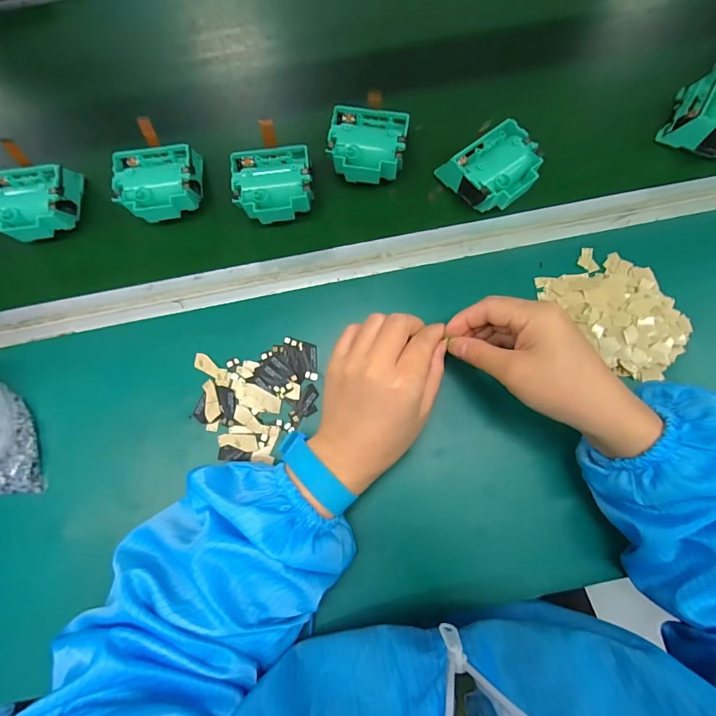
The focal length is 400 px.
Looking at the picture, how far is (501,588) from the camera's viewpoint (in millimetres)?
332

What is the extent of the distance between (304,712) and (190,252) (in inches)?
15.79

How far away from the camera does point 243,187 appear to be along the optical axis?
375mm

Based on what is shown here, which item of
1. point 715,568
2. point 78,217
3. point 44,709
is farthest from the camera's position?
point 78,217

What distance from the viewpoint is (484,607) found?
326 mm

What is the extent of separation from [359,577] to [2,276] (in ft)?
1.55

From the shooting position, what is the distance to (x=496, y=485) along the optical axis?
13.77 inches

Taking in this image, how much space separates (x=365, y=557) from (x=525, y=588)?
0.447ft

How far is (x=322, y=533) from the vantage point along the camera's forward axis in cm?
28.1

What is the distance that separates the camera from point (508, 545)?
34.1 centimetres

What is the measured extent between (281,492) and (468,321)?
0.625 feet

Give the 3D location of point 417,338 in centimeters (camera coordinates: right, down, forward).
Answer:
(4.5, -1.5, 30.0)

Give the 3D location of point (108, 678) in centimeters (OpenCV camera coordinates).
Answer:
(-14.1, 18.1, 22.5)

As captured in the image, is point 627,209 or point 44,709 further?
point 627,209

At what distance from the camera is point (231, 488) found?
288mm

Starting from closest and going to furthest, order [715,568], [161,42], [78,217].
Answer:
[715,568], [78,217], [161,42]

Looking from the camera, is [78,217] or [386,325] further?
[78,217]

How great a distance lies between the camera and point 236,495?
280 mm

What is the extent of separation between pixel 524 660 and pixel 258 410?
26.0 cm

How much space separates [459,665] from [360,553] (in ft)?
0.47

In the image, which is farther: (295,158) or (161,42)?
(161,42)

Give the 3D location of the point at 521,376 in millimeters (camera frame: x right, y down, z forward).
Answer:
(113, 13, 276)

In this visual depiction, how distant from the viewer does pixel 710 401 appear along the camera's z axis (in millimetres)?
269
